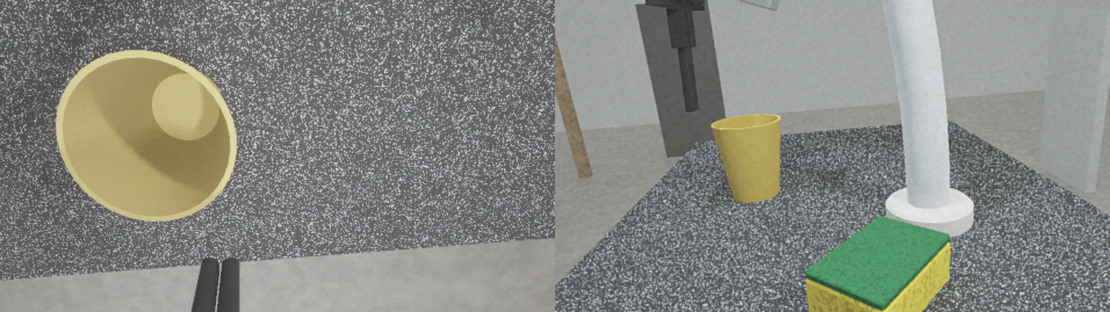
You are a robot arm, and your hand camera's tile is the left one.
Q: Depth of the cup near (146, 135) from the viewer? (Unit: cm)
A: 19.3cm
Q: The spot at (144, 84) and the spot at (546, 282): how much farther off is the second one? (Unit: cm)
A: 121.3cm
Q: Is it the spot at (6, 118) or the spot at (410, 269) that's farther from the camera?
A: the spot at (410, 269)
Q: Depth of the spot at (546, 307) from the viewer? (Unit: cm)
A: 145.0cm
